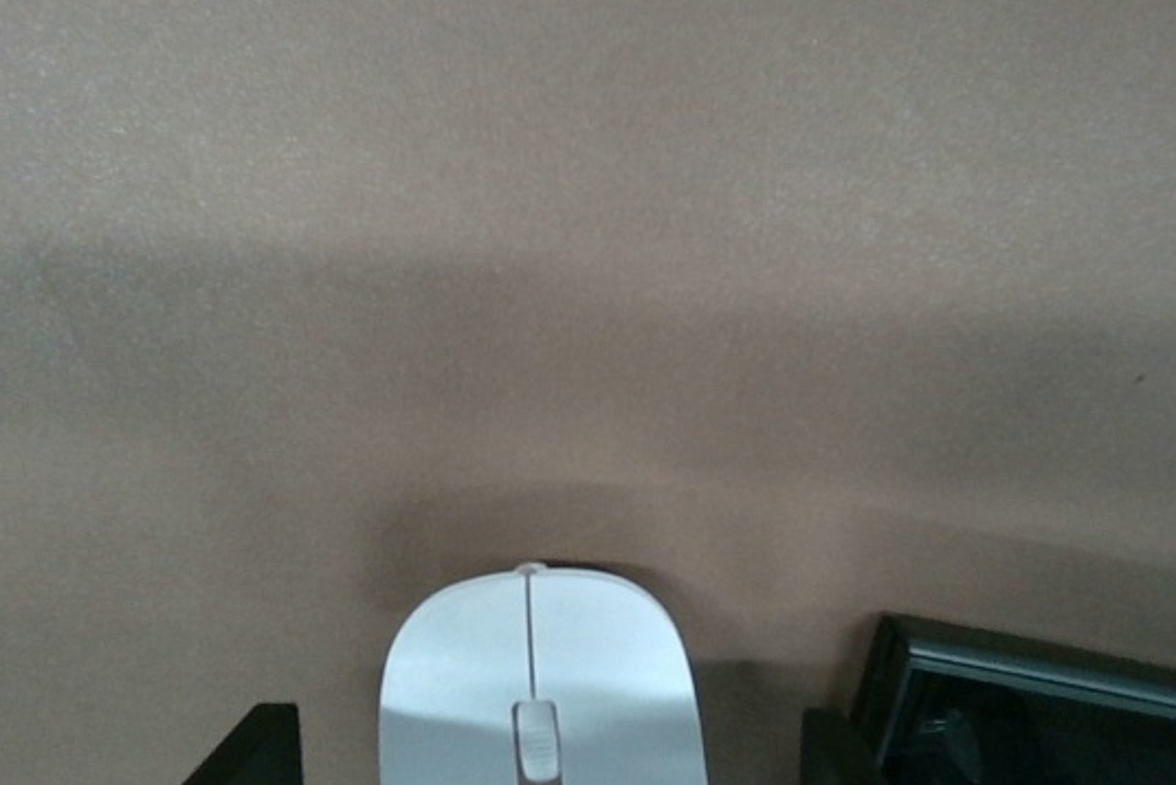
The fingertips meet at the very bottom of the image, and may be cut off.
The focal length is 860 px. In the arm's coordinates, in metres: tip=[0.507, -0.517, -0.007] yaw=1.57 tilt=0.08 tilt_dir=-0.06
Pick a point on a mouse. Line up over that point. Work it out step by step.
Mouse: at (541, 750)
Spot straight below the gripper: (551, 758)
Gap right in the picture ≈ 0.000 m
Gap up in the picture ≈ 0.014 m
Picture right, in the arm's axes = (cos(yaw), sin(yaw)) = (cos(1.57), sin(1.57)) = (0.001, 1.000)
Picture up, in the arm's axes = (-sin(yaw), cos(yaw)) = (-1.000, 0.001)
Move = gap right × picture right + gap up × picture up = 0.000 × (0.001, 1.000) + 0.014 × (-1.000, 0.001) = (-0.014, 0.000) m
Target = tip + move = (0.507, -0.517) + (-0.014, 0.000) = (0.493, -0.517) m
Distance to move = √((-0.014)² + 0.000²) = 0.014 m
Already lined up (within 0.02 m)? 0.014 < 0.02, so yes
